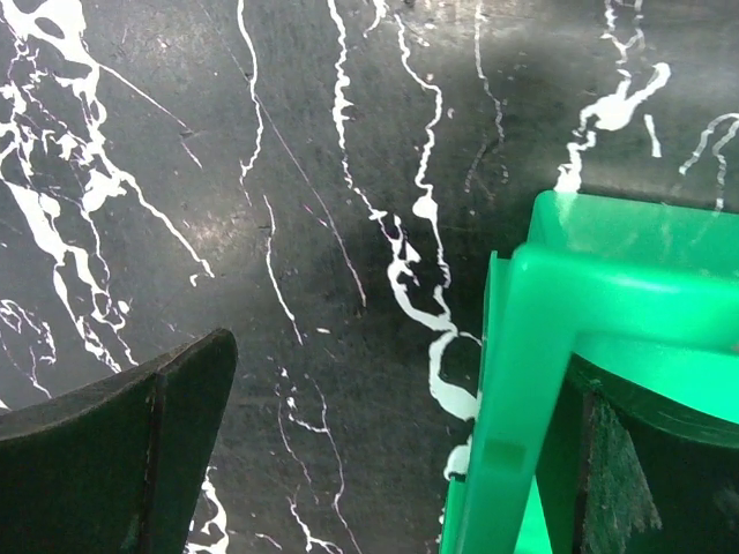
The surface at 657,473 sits 2.7 in from the camera.
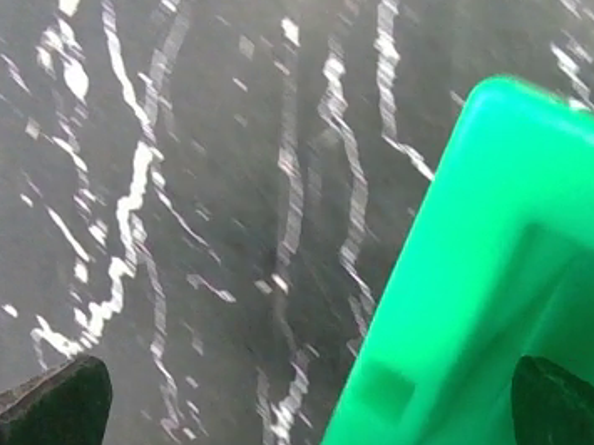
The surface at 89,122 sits 8.0 in from the camera.
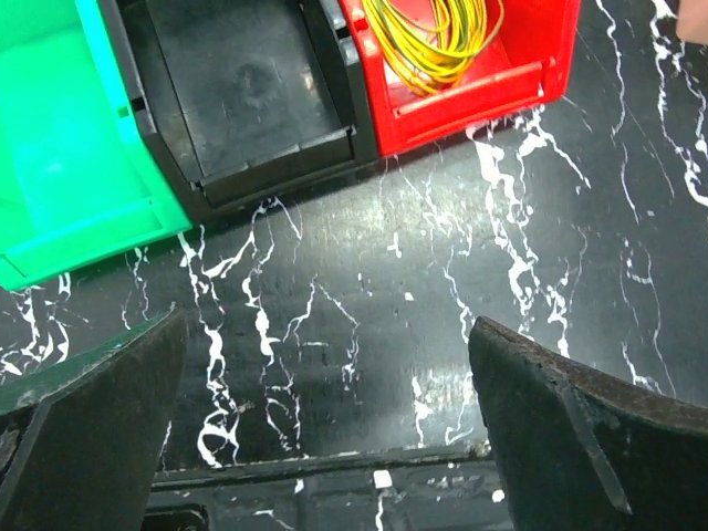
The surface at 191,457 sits 12.0 in from the camera.
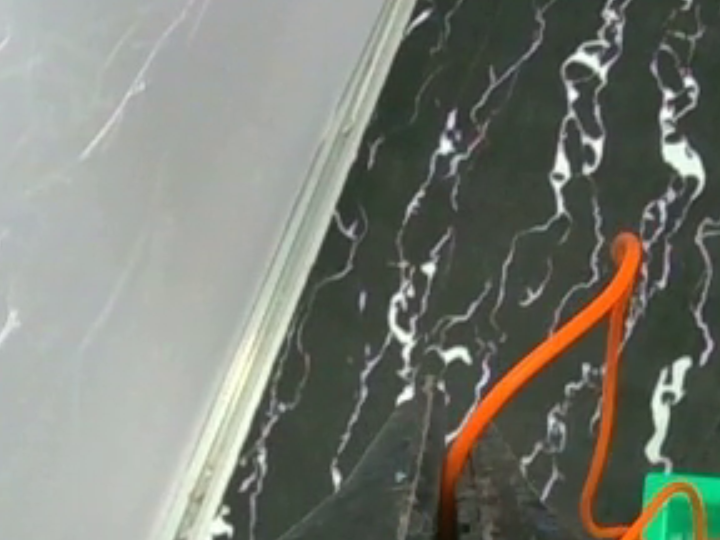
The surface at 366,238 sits 23.2 in from the camera.
